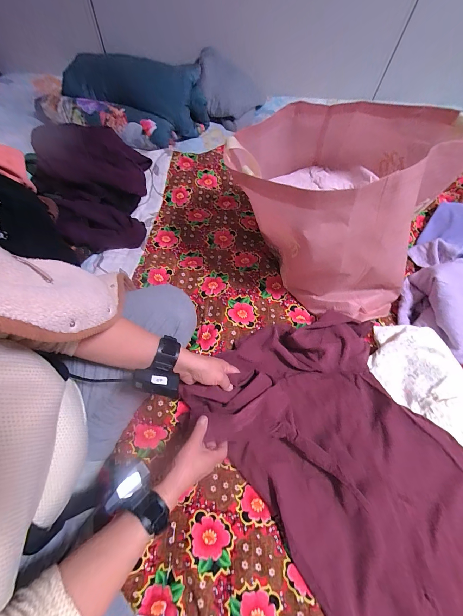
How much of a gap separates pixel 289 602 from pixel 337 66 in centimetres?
153.9

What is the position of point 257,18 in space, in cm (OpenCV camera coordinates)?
(6.2, -69.7, 62.8)

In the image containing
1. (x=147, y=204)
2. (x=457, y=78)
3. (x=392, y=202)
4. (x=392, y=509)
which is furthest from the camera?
(x=457, y=78)

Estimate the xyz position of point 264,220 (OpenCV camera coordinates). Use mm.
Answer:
(69, -182, 545)

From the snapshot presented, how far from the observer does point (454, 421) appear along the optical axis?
46.0 centimetres

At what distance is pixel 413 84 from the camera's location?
1104 millimetres

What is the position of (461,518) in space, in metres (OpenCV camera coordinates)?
(0.390, 0.358, 0.444)

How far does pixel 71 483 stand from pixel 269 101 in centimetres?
135.3

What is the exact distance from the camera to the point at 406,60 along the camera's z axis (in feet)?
3.332

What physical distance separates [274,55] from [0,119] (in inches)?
32.63

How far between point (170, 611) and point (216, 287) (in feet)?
1.881

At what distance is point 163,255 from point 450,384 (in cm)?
68.1

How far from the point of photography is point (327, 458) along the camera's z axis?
47.0cm

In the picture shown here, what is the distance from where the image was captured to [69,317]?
259 mm

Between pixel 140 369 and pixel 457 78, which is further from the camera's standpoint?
pixel 457 78

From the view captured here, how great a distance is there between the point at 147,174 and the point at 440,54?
47.93 inches

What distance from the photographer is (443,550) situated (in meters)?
0.425

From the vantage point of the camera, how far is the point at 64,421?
0.378 metres

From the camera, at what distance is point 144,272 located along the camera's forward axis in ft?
2.155

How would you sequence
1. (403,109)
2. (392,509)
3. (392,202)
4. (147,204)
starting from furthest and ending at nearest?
(147,204), (403,109), (392,509), (392,202)

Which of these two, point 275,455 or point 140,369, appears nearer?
point 140,369

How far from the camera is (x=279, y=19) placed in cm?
68.0
